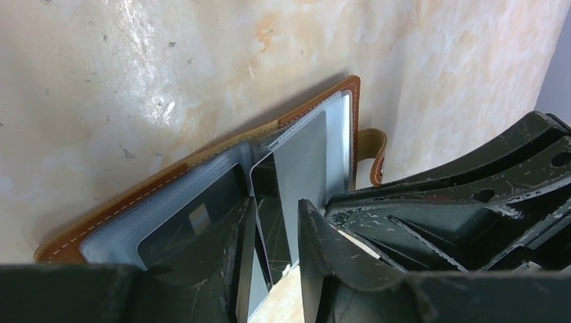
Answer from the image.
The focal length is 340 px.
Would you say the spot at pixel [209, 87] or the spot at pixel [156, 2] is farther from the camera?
the spot at pixel [209, 87]
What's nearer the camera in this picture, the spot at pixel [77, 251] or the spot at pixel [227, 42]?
the spot at pixel [77, 251]
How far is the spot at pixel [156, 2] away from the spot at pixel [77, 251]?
approx. 3.3 inches
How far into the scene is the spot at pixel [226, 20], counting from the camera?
approx. 4.8 inches
